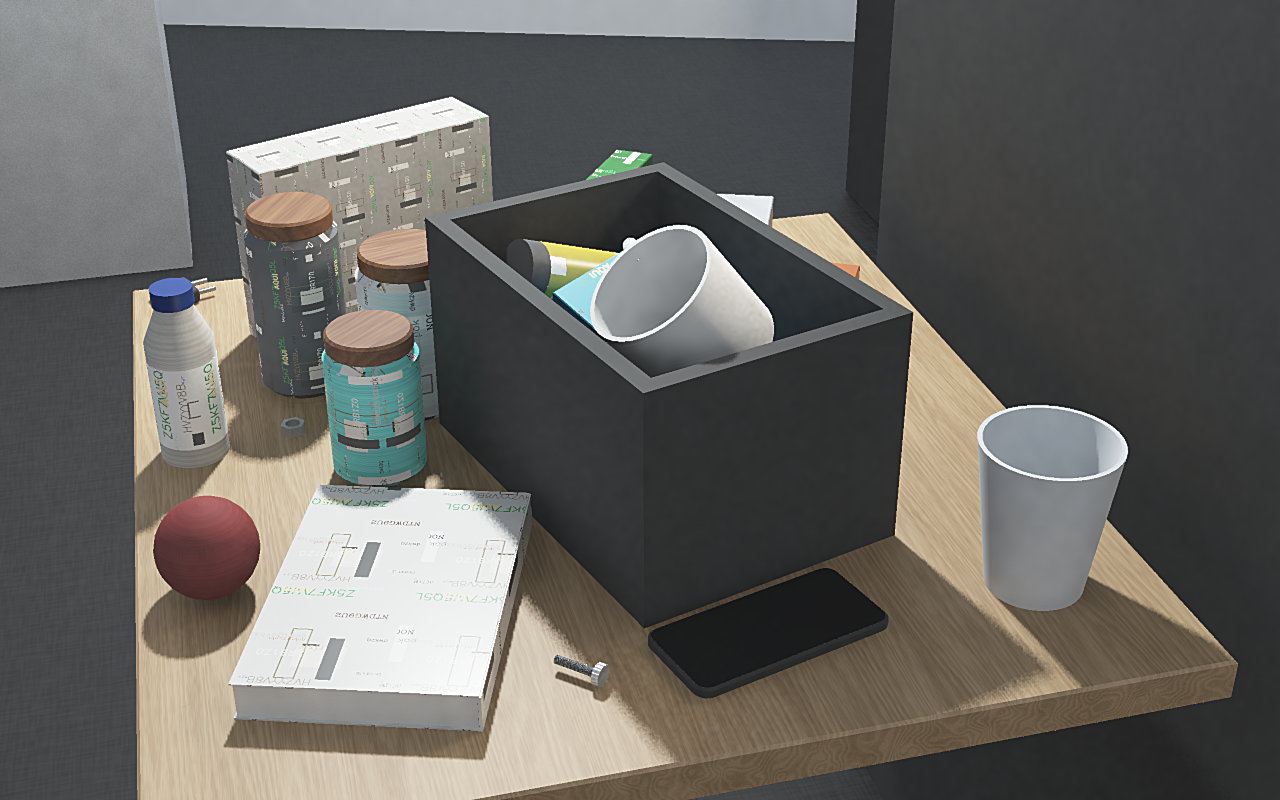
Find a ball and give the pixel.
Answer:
(206, 547)

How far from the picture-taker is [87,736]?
6.499ft

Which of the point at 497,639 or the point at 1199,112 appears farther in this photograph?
the point at 1199,112

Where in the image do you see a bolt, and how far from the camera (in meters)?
(594, 673), 1.009 meters

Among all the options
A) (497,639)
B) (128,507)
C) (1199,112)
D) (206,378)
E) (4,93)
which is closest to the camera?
(497,639)

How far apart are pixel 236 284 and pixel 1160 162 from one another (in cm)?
79.6

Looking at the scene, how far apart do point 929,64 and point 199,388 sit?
705mm

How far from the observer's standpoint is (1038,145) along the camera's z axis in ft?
4.343

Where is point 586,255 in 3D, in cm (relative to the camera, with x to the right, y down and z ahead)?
(-3.9, -10.4, 122.3)

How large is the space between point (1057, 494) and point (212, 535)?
52.1 centimetres

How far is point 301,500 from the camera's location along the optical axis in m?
1.197

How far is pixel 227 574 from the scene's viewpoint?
1064 mm

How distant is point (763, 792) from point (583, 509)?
89.3 centimetres

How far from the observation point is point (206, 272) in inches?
121.42

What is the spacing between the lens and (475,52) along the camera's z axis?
164.72 inches

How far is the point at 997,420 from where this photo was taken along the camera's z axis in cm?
108.5

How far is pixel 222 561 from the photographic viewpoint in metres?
1.059

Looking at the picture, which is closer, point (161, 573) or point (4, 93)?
point (161, 573)

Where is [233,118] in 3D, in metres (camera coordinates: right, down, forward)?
(-0.908, -0.629, 3.784)
